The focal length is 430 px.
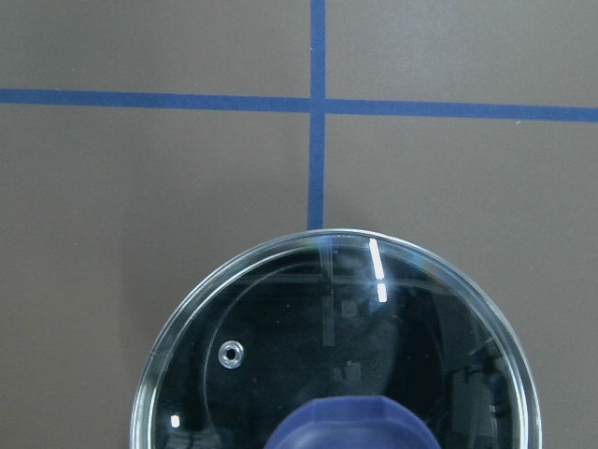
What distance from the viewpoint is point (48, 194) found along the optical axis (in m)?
0.282

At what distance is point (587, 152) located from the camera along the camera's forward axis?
0.291 meters

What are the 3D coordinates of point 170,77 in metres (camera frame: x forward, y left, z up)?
(0.289, 0.086, 0.099)

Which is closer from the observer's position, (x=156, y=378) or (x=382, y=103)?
(x=156, y=378)

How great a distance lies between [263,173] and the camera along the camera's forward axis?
11.25 inches

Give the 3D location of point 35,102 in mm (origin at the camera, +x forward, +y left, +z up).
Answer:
(286, 175, 82)

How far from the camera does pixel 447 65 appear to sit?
0.963ft

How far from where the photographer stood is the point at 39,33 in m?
0.289

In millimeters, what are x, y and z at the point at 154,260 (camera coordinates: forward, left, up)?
(280, 93, -22)

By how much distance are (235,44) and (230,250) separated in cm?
13.8

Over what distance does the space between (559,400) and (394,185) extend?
0.175m

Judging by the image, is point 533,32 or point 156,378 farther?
point 533,32

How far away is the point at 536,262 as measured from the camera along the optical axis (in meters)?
0.285

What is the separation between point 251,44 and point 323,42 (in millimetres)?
49

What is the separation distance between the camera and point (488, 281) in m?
0.284

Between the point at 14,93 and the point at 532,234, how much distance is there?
355 millimetres

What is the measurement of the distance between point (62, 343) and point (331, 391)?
0.173 meters

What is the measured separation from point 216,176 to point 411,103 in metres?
0.139

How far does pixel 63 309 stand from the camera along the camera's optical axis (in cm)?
27.7

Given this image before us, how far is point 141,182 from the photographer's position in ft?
0.930
